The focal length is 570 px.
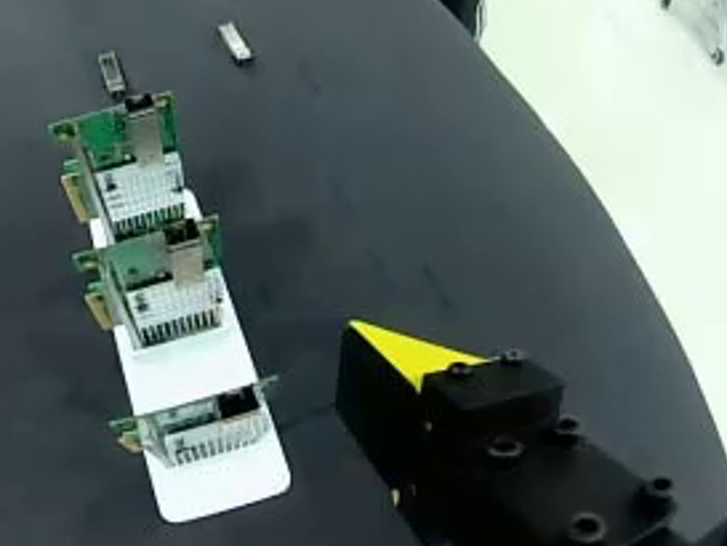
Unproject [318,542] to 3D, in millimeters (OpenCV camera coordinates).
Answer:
(-13, 165, 320)

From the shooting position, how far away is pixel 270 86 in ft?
1.475

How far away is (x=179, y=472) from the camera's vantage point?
318 mm

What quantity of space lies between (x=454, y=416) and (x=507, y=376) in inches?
0.56

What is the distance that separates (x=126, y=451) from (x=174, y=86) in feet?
0.976

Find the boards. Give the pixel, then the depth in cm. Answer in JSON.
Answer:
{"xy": [147, 275], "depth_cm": 24.1}

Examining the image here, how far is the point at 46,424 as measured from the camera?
31.1 centimetres

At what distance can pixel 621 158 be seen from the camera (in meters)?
1.566

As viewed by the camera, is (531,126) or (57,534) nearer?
(57,534)

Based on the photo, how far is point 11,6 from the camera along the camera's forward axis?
1.452 ft

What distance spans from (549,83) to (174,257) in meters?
1.651

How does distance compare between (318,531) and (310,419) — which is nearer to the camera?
(318,531)

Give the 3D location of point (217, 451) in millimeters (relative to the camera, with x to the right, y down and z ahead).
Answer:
(-78, 108, 316)

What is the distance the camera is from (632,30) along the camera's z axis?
1851 millimetres

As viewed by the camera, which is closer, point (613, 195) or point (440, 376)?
point (440, 376)

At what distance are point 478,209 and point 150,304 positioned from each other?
26.1 centimetres

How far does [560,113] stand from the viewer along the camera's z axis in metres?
1.590

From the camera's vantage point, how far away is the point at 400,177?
43.3 centimetres
